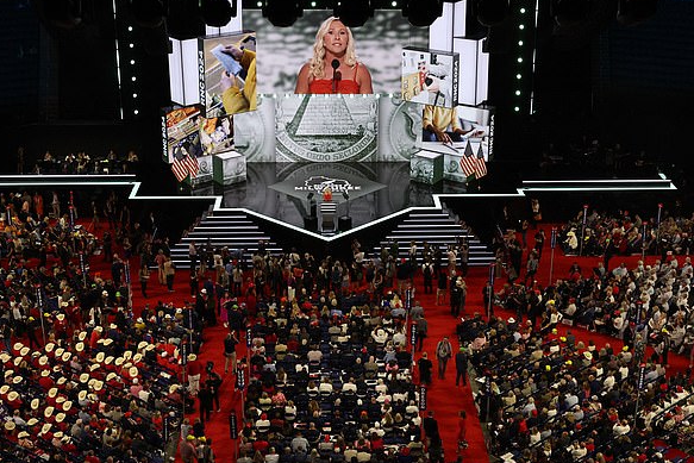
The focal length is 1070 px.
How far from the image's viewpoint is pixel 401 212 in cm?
3356

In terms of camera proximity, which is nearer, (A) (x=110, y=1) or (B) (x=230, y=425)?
(B) (x=230, y=425)

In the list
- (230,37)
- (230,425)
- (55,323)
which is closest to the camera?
(230,425)

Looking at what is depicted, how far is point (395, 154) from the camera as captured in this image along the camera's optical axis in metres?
38.4

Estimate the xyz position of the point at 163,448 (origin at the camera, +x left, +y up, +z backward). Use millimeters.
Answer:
(3753, -4435, -21899)

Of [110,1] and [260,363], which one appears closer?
[260,363]

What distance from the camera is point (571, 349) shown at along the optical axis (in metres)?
25.1

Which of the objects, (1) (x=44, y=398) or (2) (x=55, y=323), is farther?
(2) (x=55, y=323)

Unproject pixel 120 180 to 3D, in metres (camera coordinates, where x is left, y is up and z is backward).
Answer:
(7.59, 1.72, -35.91)

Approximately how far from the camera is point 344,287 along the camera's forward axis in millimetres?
29559

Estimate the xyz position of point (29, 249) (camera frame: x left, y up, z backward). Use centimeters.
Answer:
(933, -52, -3143)

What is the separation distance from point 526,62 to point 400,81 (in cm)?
435

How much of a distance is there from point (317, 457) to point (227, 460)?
2234 mm

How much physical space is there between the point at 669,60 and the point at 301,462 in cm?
2310

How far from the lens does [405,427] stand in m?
22.6

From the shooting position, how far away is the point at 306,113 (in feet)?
123

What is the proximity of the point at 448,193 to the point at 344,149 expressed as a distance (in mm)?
4998

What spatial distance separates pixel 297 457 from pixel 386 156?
18.9 metres

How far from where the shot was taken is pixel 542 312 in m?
27.8

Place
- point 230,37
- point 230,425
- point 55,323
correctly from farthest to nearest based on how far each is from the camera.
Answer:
point 230,37 > point 55,323 > point 230,425

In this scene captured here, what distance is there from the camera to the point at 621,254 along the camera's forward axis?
32.9 metres

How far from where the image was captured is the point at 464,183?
35.8 metres

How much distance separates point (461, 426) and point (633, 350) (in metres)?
5.37
